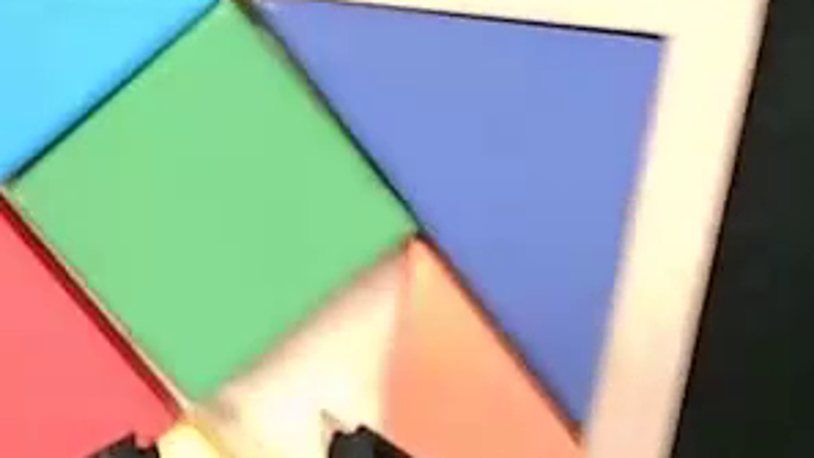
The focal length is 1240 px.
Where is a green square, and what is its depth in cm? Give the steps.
Location: (212, 201)
Endpoints: (102, 302), (324, 110)
Span in pixels = √((324 - 102)² + (302 - 110)²) = 294 px
Actual span ≈ 3.8 cm
Depth = focal length × actual span / span in pixels = 1240 × 3.8 / 294 = 16.0 cm
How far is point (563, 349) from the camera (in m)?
0.164
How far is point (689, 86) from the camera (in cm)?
15.5
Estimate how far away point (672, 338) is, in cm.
16.3
